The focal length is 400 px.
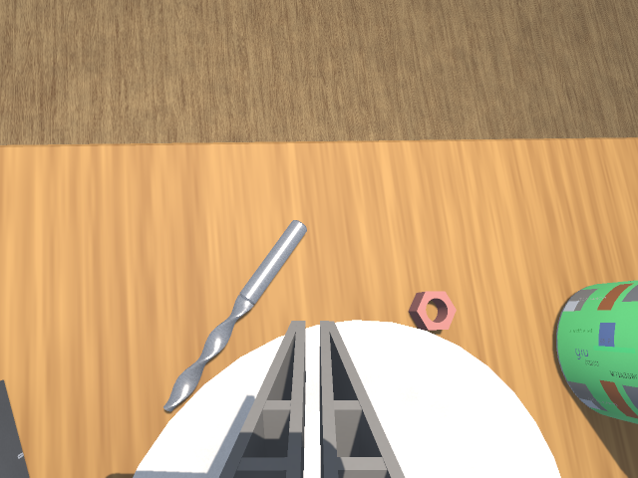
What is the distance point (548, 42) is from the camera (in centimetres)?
156.1

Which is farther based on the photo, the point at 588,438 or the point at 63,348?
the point at 588,438

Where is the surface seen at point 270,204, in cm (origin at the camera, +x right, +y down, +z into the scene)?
(-2.5, -1.8, 20.4)

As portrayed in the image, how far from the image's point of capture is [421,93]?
137.7 centimetres

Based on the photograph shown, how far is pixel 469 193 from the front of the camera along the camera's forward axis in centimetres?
23.3

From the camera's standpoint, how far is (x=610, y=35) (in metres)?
1.648

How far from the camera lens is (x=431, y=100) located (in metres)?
1.381

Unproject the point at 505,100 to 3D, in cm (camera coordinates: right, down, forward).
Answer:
(68.1, -50.6, 145.6)

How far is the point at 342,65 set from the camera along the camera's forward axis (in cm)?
132.6

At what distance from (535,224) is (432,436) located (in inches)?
5.37

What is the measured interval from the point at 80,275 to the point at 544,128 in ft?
5.420

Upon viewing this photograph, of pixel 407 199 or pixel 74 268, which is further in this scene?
pixel 407 199

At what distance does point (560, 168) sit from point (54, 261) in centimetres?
28.5

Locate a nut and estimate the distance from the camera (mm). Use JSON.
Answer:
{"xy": [442, 308], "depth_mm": 209}

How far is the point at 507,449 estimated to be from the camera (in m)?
0.190

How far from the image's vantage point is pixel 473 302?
0.720 feet

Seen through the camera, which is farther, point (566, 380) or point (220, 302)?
point (566, 380)

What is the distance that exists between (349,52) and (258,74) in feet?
1.065
